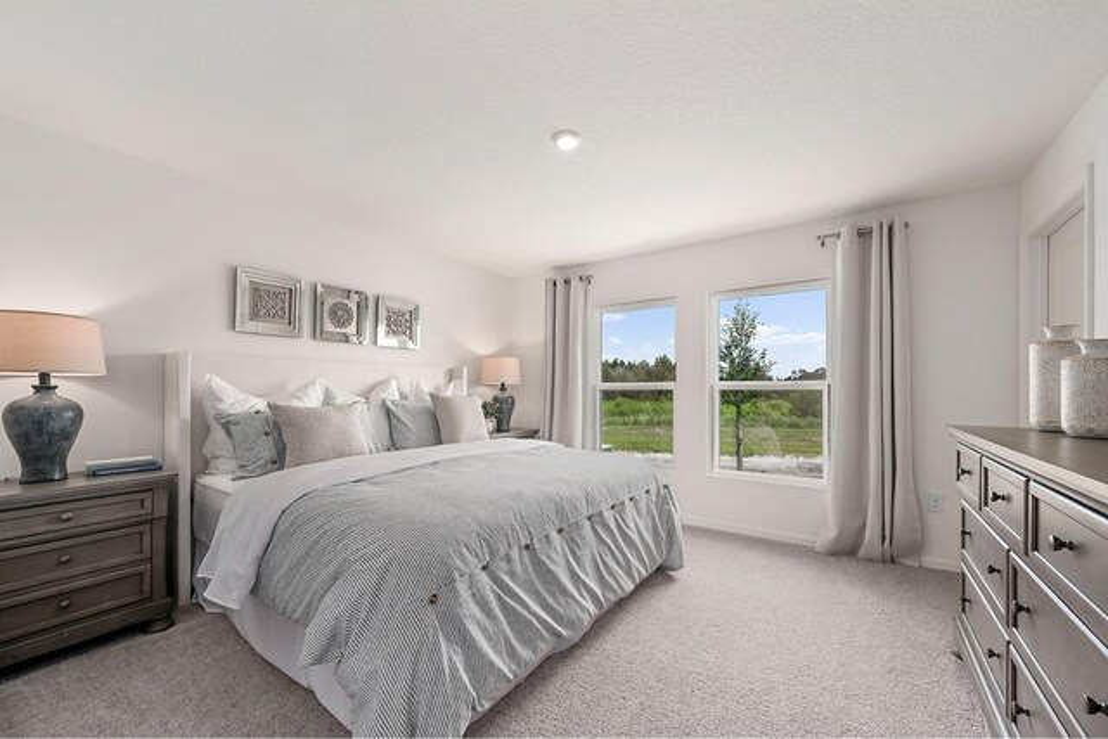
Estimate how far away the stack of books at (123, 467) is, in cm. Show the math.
Edges: (84, 470), (161, 462)
Physical size ≈ 36.8 cm
Apparent size = √((161 - 84)² + (470 - 462)²) = 77 px
Focal length ≈ 480 px
Distance from the camera = focal length · physical size / apparent size = 480 · 36.8 / 77 = 229.4 cm
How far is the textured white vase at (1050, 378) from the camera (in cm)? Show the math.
Edges: (1054, 325), (1051, 431)
Physical size ≈ 35.5 cm
Apparent size = √((1054 - 1051)² + (431 - 325)²) = 106 px
Distance from the camera = focal length · physical size / apparent size = 480 · 35.5 / 106 = 160.8 cm
